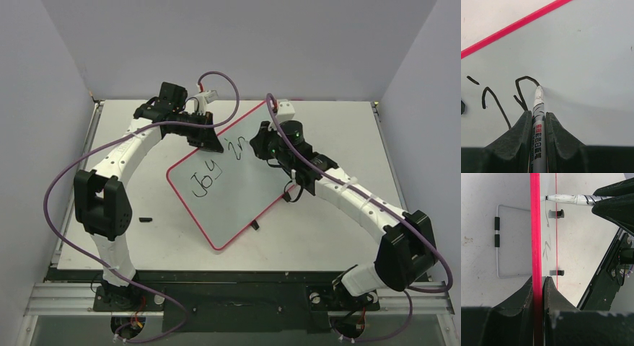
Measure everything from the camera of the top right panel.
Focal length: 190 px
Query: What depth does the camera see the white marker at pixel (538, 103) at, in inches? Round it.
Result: 6in
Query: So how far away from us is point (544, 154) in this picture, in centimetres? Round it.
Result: 10cm
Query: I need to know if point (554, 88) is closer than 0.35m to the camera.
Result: Yes
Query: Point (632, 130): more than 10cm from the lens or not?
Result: Yes
